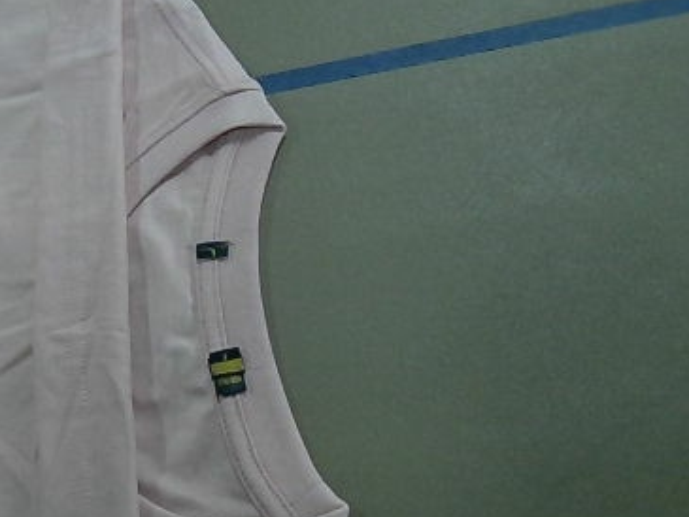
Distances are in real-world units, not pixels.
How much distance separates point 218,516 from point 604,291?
15.4 centimetres

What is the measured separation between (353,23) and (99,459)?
0.681ft

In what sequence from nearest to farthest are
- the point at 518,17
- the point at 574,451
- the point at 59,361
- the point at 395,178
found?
the point at 574,451 < the point at 59,361 < the point at 395,178 < the point at 518,17

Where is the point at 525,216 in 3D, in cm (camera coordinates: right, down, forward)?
(6.5, -1.5, 32.9)

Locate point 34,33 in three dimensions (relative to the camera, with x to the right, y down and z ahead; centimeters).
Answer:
(-14.2, -10.4, 39.6)

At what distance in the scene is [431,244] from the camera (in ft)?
1.075

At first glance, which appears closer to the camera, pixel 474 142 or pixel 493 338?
pixel 493 338

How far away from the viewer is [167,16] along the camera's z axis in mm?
391

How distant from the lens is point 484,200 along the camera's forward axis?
334 mm

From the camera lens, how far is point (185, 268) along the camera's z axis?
332 millimetres

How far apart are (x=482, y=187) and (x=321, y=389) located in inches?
3.84

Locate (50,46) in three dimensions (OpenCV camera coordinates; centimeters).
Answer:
(-13.2, -9.6, 38.9)

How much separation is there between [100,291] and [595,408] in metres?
0.183

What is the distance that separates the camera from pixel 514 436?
29.3 cm

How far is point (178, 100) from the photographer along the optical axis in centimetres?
36.8

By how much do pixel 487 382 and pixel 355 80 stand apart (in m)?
0.138

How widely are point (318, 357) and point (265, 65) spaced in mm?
135

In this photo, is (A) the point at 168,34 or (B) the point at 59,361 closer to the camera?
(B) the point at 59,361

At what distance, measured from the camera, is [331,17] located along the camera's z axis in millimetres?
381

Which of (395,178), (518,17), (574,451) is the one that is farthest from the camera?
(518,17)

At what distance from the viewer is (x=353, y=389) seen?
305mm

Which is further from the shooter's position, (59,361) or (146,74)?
(146,74)

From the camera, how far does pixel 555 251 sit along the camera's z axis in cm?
32.1
